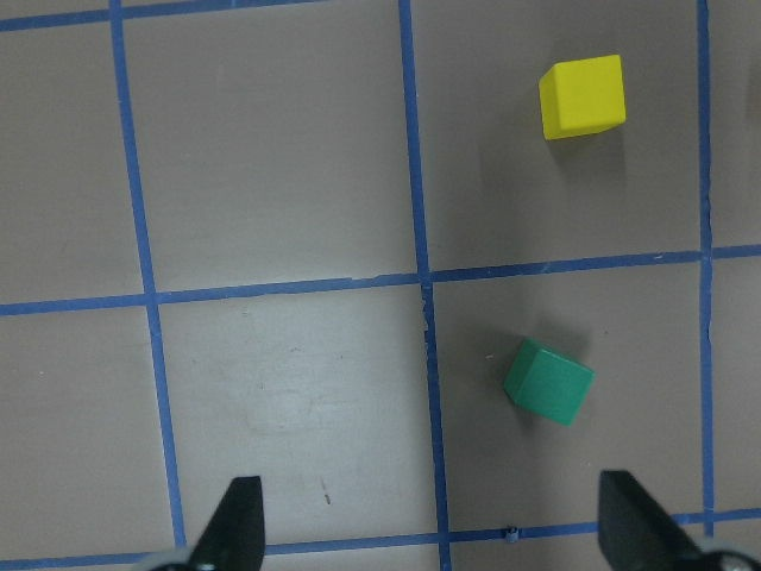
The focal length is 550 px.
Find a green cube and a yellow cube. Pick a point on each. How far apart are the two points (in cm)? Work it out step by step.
Green cube: pixel (545, 381), depth ≈ 43.7 cm
Yellow cube: pixel (583, 89), depth ≈ 41.5 cm
Difference in the image plane ≈ 22.4 cm
Depth difference = 43.7 - 41.5 = 2.2 cm
Total distance = √(difference in the image plane² + depth difference²) = √(22.4² + 2.2²) = 22.5 cm
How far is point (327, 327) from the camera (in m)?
0.485
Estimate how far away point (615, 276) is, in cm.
47.8
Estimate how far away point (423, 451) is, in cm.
49.7
